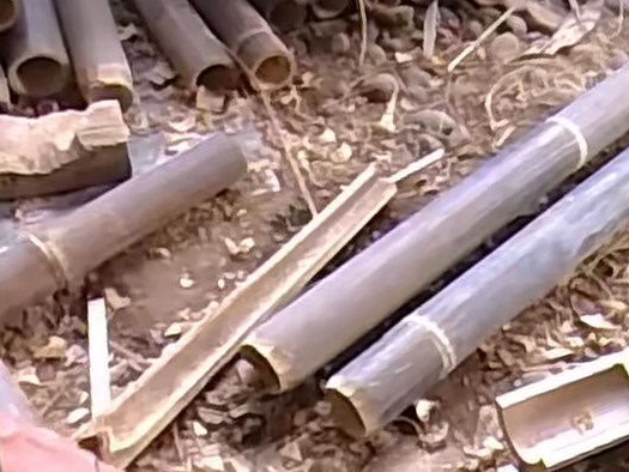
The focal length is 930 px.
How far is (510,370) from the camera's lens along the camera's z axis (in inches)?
32.46

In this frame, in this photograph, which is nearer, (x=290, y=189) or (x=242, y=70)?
(x=290, y=189)

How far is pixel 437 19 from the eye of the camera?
1.188m

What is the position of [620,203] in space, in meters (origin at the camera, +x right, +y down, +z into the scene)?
(0.303, -0.033, 0.909)

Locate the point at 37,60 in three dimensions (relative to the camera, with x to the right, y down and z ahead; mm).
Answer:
(-305, -194, 1042)

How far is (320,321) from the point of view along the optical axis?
2.624ft

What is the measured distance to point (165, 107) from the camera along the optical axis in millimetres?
1068

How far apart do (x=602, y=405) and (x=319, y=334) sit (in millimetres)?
241

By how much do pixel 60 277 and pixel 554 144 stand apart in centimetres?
49.9

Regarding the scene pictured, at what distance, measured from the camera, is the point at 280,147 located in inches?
39.98

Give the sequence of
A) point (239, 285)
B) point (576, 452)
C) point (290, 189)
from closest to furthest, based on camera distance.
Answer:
point (576, 452) → point (239, 285) → point (290, 189)

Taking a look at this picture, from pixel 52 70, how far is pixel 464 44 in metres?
0.491

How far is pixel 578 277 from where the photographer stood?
90.3 centimetres

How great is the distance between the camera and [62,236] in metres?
0.872

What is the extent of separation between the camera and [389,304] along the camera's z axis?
2.747 ft

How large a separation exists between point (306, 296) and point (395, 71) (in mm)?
410

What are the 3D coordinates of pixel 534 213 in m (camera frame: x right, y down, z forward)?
(0.222, -0.022, 0.928)

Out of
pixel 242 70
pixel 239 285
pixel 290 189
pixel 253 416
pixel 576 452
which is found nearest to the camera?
pixel 576 452

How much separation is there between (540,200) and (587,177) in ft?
0.172

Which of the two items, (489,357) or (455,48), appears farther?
(455,48)

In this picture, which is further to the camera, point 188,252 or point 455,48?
point 455,48

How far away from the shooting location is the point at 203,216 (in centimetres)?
93.2

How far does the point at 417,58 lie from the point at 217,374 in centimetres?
52.4
